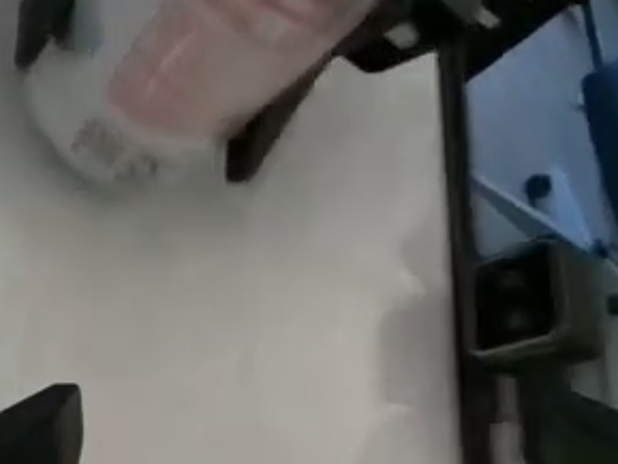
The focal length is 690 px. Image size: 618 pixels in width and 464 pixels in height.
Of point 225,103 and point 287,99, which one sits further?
point 287,99

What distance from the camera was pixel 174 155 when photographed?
0.204 meters

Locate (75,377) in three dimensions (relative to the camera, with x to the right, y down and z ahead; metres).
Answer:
(-0.070, 0.043, 0.199)

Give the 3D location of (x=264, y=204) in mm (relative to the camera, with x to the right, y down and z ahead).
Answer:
(-18, -11, 272)

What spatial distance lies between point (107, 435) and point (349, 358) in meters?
0.102

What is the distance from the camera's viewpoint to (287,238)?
10.75 inches

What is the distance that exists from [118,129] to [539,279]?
0.173 meters

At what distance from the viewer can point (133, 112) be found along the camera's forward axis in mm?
193

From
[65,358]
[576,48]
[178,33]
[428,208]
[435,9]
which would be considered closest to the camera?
[178,33]

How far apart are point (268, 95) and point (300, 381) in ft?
0.356

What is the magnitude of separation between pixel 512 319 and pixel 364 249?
65 millimetres

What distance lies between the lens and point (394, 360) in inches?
11.01

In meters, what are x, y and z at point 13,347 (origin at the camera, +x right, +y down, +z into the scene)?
(-0.086, 0.033, 0.191)

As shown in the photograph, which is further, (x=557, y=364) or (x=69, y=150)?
(x=557, y=364)

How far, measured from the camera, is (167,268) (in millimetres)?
235

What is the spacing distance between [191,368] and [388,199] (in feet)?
0.438

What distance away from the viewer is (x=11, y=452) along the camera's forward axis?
0.074 meters

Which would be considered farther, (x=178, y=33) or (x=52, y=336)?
(x=52, y=336)

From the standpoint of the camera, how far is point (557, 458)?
9.7cm

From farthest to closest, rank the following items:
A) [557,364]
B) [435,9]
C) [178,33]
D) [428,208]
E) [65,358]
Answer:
[428,208]
[557,364]
[435,9]
[65,358]
[178,33]

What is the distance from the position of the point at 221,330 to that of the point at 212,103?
0.085m

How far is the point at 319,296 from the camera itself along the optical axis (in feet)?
0.886

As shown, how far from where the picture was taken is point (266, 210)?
27.2 centimetres
